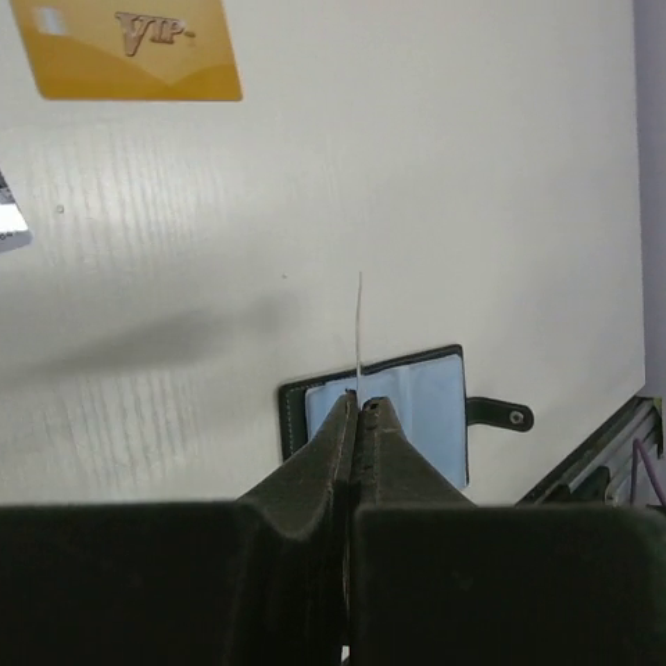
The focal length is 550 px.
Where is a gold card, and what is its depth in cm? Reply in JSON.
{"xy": [95, 49], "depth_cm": 19.8}
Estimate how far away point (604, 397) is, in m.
0.615
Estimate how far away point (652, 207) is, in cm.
70.4
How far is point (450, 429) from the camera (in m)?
0.370
